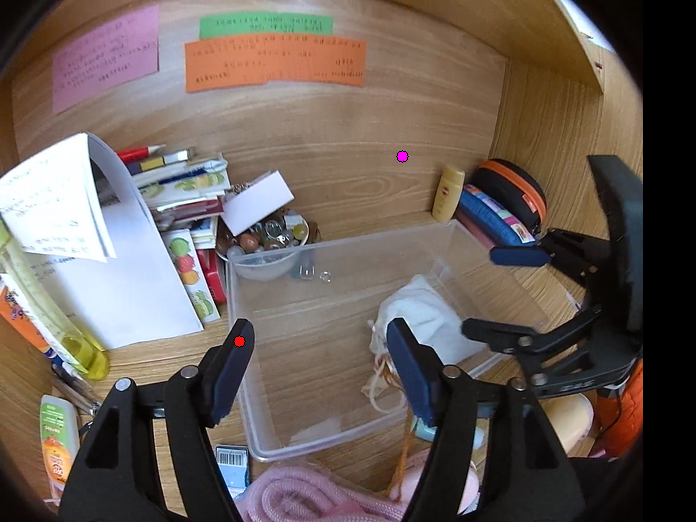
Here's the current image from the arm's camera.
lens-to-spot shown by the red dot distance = 9.5 centimeters.
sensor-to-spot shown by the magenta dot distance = 34.1 centimeters.
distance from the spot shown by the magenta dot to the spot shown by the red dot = 35.0 centimeters.
